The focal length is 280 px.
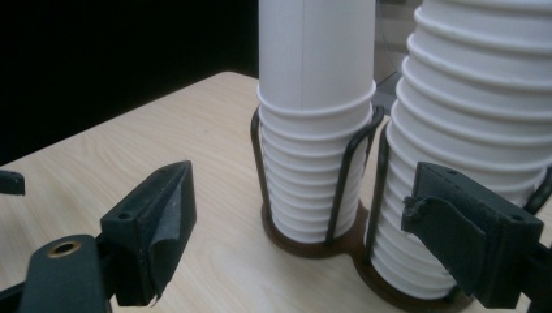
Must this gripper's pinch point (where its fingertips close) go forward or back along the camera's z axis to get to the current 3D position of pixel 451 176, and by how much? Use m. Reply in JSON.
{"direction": "back", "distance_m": 0.030}

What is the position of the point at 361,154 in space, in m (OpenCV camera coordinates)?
(0.063, -0.001, 0.207)

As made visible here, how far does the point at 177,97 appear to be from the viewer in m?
0.565

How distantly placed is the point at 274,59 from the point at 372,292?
0.202 meters

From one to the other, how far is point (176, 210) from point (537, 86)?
14.7 cm

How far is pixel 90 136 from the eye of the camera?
467 mm

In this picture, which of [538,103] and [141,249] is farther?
[538,103]

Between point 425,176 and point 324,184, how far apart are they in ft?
0.410

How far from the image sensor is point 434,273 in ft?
0.654

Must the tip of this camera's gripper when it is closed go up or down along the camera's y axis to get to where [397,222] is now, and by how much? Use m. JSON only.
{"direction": "down", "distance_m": 0.039}

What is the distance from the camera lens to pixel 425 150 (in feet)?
0.498

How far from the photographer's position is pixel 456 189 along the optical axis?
3.01 inches

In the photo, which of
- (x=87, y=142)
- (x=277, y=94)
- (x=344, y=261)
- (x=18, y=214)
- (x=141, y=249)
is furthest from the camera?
(x=87, y=142)

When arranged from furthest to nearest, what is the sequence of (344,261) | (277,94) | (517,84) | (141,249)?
(344,261) > (277,94) > (517,84) > (141,249)

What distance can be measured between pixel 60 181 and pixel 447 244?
44.9 cm

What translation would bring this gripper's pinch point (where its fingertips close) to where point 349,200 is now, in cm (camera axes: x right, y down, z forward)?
(5.3, 3.0, 12.4)

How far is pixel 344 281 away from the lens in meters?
0.243

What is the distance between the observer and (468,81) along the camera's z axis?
0.420 feet

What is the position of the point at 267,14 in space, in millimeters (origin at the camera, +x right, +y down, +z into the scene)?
(-5, -81, 161)

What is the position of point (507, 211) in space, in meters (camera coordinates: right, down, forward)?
(0.054, 0.013, 0.065)

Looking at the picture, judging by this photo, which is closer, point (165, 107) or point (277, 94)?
point (277, 94)

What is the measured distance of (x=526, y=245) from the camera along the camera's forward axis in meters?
0.063

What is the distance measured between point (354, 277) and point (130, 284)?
22.1cm

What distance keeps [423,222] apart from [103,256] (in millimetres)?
87

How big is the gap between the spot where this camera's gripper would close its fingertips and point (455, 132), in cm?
8.5

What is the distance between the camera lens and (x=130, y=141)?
44.5cm
